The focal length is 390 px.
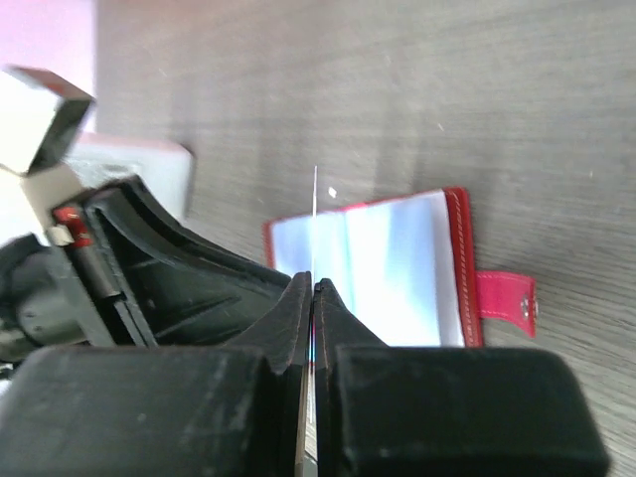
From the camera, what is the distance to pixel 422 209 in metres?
0.193

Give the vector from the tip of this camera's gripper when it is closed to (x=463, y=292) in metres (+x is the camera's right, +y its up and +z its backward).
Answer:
(0.070, -0.008, -0.032)

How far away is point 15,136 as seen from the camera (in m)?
0.168

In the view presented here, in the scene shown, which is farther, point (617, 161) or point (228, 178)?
point (228, 178)

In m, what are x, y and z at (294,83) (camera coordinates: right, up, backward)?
(-0.017, 0.107, -0.271)

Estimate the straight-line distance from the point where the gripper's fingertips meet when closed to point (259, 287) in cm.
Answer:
7.3

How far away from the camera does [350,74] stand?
233mm

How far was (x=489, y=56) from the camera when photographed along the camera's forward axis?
173 millimetres

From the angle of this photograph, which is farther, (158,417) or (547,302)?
(547,302)

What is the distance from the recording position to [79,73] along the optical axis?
26.29 inches

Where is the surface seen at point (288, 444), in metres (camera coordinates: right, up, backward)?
(-0.005, -0.036, -0.067)

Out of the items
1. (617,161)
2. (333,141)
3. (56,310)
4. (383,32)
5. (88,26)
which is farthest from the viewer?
(88,26)

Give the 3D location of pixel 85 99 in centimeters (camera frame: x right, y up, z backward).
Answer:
(-11.6, 6.9, -19.2)

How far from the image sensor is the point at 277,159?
289 millimetres

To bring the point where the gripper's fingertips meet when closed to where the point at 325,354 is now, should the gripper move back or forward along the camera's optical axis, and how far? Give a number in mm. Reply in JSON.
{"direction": "back", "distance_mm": 73}

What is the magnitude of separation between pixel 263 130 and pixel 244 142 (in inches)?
1.07

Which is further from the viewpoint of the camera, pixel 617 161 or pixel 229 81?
pixel 229 81

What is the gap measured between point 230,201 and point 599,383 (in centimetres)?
28.2

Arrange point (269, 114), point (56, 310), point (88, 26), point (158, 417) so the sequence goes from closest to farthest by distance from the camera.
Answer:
point (158, 417), point (56, 310), point (269, 114), point (88, 26)

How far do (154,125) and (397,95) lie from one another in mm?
351

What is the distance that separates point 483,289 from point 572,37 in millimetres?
108

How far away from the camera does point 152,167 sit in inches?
14.25

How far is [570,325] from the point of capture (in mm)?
154

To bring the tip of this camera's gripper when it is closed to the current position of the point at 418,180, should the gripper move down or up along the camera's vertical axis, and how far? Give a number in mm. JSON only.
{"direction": "up", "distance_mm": 48}

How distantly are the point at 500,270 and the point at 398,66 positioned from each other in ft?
0.389

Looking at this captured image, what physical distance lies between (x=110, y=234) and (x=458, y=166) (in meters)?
0.169

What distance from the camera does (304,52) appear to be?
0.860 feet
